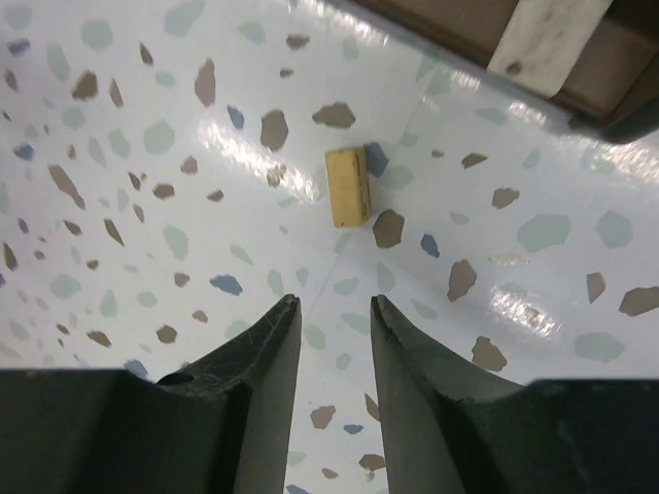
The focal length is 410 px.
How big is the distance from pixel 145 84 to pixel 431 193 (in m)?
0.153

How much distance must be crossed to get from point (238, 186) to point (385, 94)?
3.37 inches

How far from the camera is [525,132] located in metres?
0.161

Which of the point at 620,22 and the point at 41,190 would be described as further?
the point at 41,190

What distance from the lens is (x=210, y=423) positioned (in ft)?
0.160

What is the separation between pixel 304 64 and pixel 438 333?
140 millimetres

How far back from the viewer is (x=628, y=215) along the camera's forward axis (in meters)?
0.159

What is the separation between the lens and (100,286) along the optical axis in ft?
0.839

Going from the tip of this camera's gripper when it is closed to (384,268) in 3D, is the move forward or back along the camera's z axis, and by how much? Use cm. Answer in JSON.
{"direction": "forward", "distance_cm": 4.7}

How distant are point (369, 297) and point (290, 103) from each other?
10.0 cm

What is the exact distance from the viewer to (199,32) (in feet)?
0.613

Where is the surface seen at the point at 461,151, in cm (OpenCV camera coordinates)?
(5.2, -4.3, 17.0)

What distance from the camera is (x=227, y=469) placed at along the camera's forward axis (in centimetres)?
6.1

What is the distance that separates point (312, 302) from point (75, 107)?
16.8cm

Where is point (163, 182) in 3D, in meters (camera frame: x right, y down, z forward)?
(-0.094, -0.038, 0.218)

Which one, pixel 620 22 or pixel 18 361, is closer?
pixel 620 22

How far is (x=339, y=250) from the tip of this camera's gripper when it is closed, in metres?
0.054

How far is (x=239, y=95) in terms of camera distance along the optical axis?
191mm

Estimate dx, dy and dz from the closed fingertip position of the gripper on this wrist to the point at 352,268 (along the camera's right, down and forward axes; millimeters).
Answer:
(9, -11, 52)

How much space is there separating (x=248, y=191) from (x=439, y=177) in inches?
3.68

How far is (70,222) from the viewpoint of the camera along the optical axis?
24.7cm

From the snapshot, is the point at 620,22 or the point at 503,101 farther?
the point at 503,101

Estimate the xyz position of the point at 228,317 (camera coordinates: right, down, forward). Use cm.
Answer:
(-6.3, 3.7, 23.3)

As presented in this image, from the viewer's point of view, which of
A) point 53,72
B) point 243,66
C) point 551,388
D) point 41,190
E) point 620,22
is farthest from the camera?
point 41,190

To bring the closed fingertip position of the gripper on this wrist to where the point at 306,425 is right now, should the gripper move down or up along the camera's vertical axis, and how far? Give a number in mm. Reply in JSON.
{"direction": "down", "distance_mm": 85}

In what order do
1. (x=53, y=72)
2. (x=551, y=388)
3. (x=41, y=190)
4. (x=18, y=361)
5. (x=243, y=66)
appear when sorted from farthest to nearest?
1. (x=18, y=361)
2. (x=41, y=190)
3. (x=53, y=72)
4. (x=243, y=66)
5. (x=551, y=388)

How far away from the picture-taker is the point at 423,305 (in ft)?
0.644
